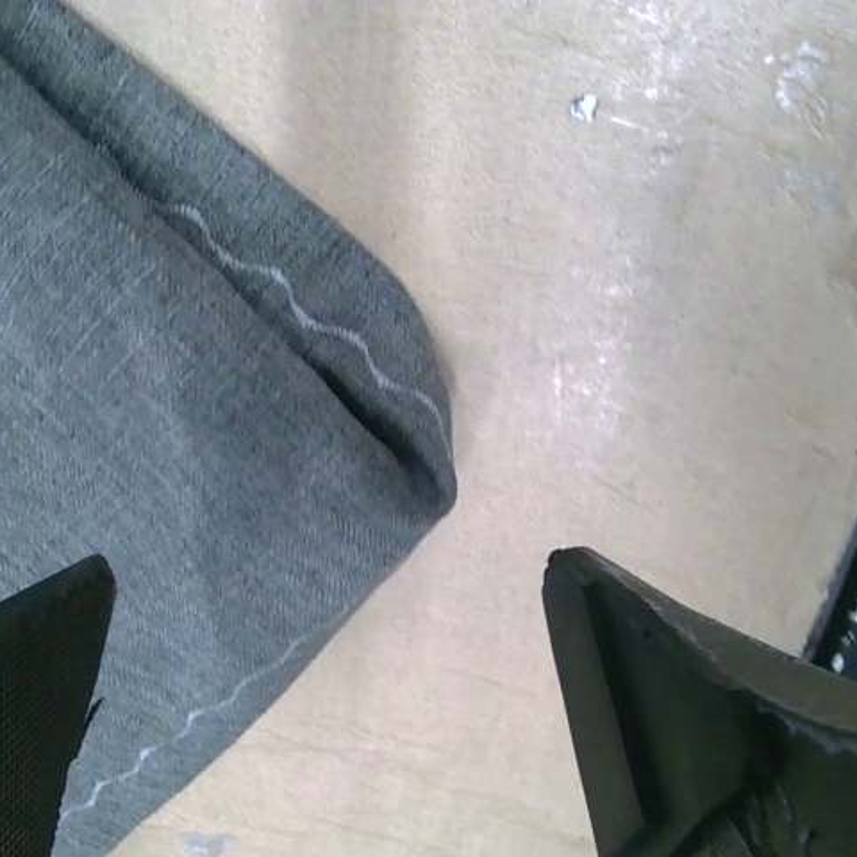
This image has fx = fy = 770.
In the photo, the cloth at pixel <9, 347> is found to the left of the gripper.
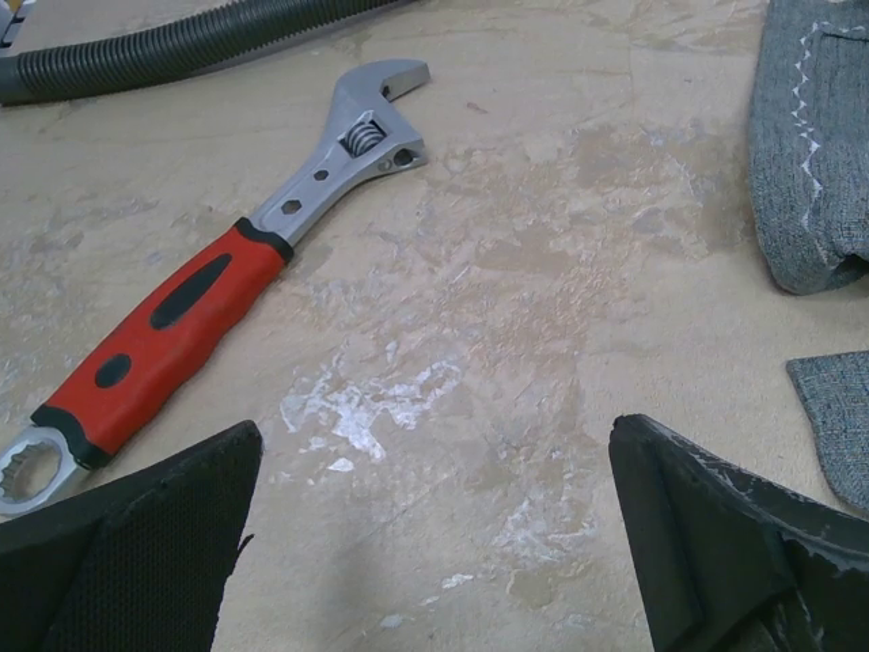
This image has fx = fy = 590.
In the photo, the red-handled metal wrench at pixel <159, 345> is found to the left of the gripper.
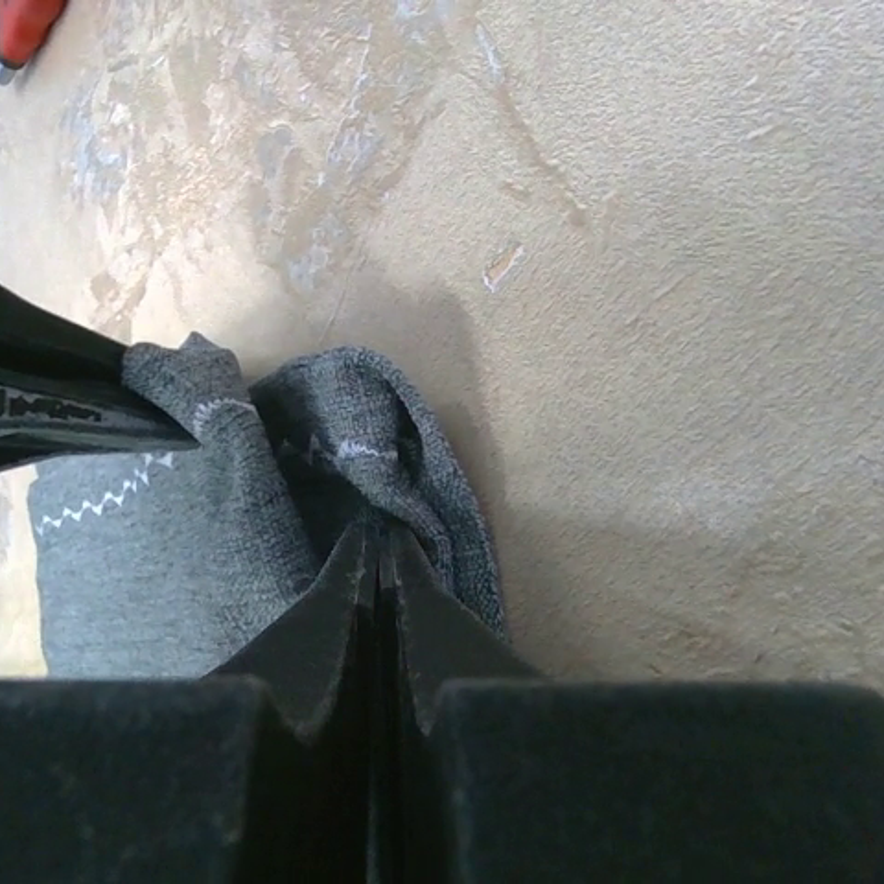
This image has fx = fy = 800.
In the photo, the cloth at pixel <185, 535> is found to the left of the gripper.
